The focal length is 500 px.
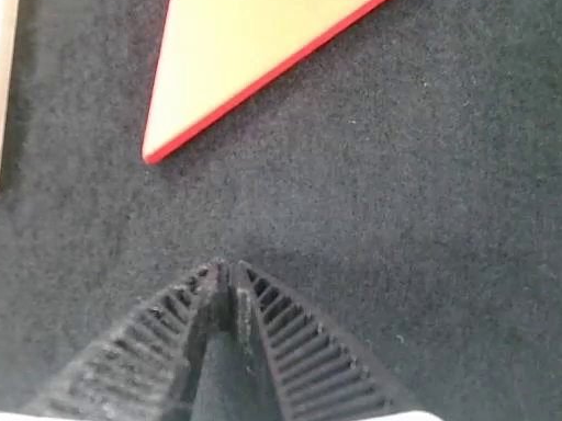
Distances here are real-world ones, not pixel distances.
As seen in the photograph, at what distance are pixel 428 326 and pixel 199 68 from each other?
9.4cm

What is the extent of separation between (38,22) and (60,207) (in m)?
0.053

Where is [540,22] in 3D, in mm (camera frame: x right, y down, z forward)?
(72, -53, 142)

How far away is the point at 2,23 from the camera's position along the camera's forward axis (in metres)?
0.139

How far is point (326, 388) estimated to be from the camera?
87mm

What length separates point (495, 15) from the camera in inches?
5.52

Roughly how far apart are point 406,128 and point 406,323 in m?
0.054

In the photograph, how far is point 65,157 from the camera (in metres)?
0.137

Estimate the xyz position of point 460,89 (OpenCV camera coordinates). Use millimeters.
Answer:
(50, -34, 141)

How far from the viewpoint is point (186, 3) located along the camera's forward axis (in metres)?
0.139

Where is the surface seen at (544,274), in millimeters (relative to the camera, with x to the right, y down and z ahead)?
(71, 17, 139)

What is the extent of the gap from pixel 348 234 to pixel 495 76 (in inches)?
2.37

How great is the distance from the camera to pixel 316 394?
86mm

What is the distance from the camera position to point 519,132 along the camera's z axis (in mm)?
139

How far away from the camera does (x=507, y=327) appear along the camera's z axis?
0.452 ft

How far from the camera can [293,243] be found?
137 mm

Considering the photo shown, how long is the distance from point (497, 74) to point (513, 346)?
7.5 cm

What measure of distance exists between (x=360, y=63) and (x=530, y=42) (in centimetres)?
4.7
